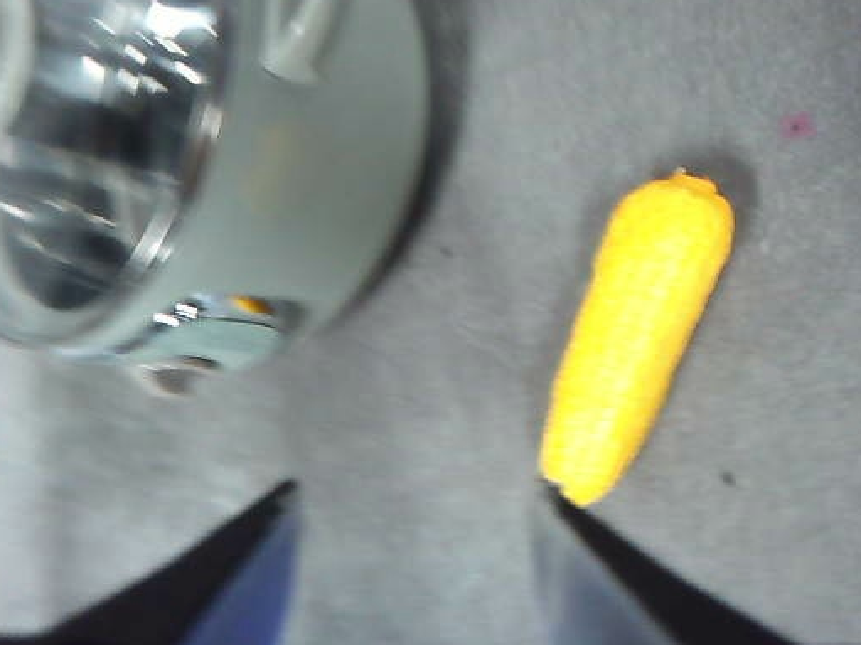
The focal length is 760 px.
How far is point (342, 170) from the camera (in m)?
0.32
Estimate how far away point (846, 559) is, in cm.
26.8
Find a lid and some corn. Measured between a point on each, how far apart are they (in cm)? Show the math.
Lid: pixel (100, 155), depth ≈ 39.9 cm
Corn: pixel (666, 245), depth ≈ 27.5 cm
Offset in the image plane ≈ 26.5 cm
Depth offset = 39.9 - 27.5 = 12.4 cm
Distance = √(offset in the image plane² + depth offset²) = √(26.5² + 12.4²) = 29.3 cm
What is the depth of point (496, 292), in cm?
35.5
